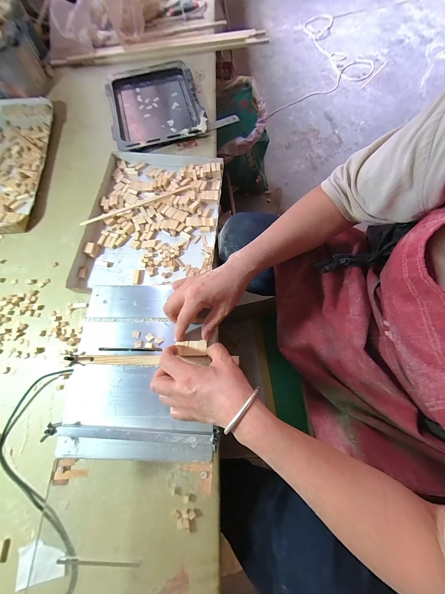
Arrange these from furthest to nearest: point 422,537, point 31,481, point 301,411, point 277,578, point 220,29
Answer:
point 220,29 > point 301,411 > point 31,481 > point 277,578 > point 422,537

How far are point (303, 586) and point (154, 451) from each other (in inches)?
9.63

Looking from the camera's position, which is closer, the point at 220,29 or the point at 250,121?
the point at 220,29

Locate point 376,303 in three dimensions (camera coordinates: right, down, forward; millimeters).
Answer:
(248, 11, 345)

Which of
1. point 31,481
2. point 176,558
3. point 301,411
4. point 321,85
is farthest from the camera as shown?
point 321,85

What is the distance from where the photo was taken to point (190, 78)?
27.48 inches

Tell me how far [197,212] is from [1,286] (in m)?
0.491

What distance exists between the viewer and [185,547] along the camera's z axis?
0.345m

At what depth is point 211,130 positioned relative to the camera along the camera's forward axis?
66.0 centimetres

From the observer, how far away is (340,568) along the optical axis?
0.255 m

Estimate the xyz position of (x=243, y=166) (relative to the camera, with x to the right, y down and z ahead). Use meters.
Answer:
(0.117, -0.734, 1.210)

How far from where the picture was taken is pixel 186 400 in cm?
27.5

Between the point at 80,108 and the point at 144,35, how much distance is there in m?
0.408

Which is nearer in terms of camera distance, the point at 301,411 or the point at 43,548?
the point at 43,548

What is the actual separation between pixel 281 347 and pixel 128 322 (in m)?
0.303

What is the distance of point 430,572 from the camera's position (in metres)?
0.181

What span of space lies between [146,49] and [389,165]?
0.986 metres

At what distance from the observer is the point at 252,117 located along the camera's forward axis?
1098 mm

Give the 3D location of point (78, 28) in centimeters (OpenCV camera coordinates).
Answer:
(-48.5, -90.4, 72.3)

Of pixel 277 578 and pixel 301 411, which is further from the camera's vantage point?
pixel 301 411

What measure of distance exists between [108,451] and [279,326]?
35.4 centimetres

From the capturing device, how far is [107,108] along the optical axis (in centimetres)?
66.2

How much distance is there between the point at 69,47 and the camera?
71.4 centimetres
